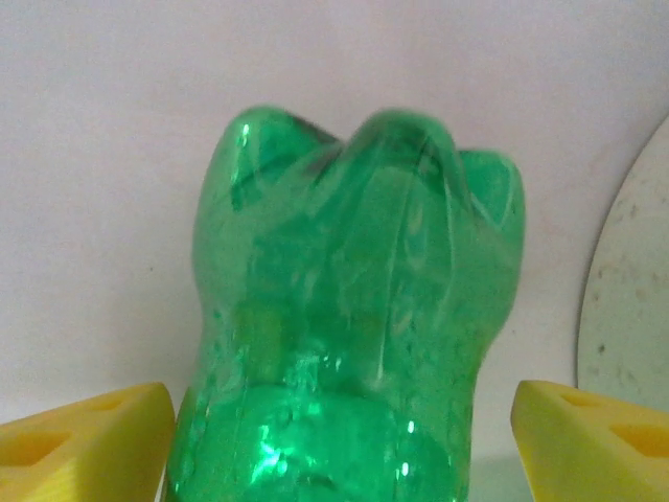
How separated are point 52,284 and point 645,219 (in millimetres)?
160

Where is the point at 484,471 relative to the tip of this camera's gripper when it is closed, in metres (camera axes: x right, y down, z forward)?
(0.047, 0.036, 0.038)

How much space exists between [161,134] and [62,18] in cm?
3.4

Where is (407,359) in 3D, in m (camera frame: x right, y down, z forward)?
(0.012, 0.019, 0.071)

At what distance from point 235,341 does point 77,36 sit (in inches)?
3.32

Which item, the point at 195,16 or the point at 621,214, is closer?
the point at 195,16

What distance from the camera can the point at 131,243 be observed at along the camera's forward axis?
0.104 meters

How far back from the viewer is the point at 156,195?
0.341 feet

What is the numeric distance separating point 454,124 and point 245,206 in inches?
2.74

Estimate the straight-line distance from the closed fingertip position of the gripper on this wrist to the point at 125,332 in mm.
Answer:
59

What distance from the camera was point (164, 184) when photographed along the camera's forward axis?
0.104 metres

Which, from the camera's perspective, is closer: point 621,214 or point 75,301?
point 75,301

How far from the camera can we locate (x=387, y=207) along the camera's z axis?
0.242 feet

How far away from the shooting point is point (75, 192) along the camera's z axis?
10.0 centimetres

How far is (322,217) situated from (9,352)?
89 mm

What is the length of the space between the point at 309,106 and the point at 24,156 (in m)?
0.071

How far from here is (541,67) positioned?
122 millimetres

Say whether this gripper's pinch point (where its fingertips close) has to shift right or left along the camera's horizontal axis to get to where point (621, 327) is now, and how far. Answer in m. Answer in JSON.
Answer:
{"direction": "right", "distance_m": 0.080}

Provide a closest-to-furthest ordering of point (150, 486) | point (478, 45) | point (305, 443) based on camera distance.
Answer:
point (305, 443) → point (150, 486) → point (478, 45)

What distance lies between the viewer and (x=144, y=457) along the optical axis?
82 millimetres

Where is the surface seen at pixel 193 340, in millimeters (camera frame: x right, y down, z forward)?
(-38, 24, 109)

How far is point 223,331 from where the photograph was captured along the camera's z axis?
0.074 m

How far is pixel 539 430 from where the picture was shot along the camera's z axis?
8.2cm

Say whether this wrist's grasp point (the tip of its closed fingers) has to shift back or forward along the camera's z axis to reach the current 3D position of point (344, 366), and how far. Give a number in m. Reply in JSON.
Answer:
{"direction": "back", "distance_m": 0.025}

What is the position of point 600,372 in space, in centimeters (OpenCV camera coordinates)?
(8.0, 3.7, 12.2)

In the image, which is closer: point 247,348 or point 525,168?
point 247,348

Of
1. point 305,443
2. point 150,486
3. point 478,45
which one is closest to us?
point 305,443
